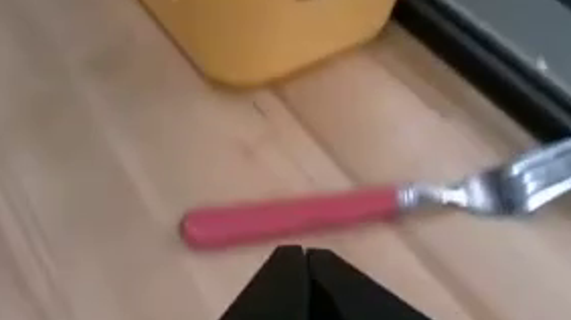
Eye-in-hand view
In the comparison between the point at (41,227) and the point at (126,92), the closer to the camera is the point at (41,227).
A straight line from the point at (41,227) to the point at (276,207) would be 0.11 metres long.
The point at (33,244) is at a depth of 0.28 metres.
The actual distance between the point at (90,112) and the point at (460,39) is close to 0.20 metres.
